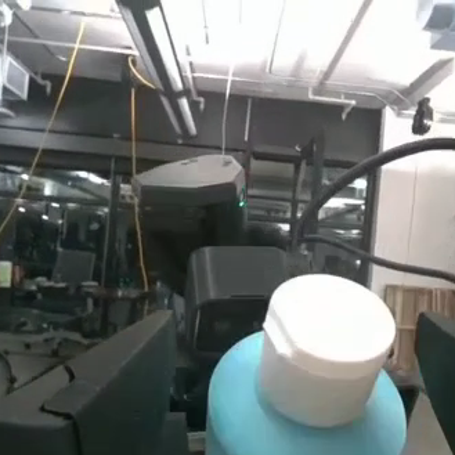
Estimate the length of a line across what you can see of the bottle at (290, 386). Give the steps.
Actual size ~ 4.6 cm
Edge pixels: (209, 386), (393, 386)
Size in pixels = 393 - 209 = 184 px
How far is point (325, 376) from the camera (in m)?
0.088
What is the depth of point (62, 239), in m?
4.589
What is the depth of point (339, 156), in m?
4.996
